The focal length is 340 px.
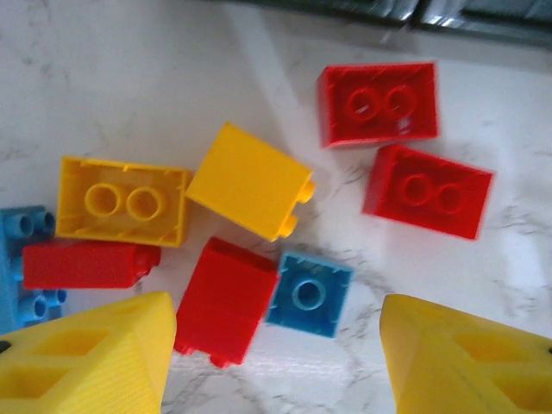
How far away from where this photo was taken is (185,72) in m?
0.154

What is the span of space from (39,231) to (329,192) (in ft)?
0.415

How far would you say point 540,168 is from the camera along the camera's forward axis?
6.83 inches

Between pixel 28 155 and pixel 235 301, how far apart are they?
113mm

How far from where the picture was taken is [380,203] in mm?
142

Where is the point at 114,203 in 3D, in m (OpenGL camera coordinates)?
(-0.065, 0.001, -0.137)

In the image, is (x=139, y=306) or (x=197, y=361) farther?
(x=197, y=361)

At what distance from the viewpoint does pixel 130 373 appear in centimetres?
6.9

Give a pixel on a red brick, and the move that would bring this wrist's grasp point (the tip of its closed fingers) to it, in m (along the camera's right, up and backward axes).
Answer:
(226, 297), offset (-0.020, -0.006, -0.034)

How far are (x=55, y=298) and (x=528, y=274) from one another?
22.9 cm

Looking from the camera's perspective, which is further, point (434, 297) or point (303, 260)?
point (434, 297)

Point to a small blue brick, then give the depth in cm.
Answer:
(308, 293), 14.6 cm

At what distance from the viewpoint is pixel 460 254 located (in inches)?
6.76

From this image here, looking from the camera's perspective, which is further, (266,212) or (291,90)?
(291,90)

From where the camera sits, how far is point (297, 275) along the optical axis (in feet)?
0.474

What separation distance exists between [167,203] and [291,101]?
0.243 ft

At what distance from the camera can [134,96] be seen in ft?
0.499

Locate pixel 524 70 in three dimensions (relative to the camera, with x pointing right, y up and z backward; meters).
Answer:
(0.127, 0.069, -0.170)

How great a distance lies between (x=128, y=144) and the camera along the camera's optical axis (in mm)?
153
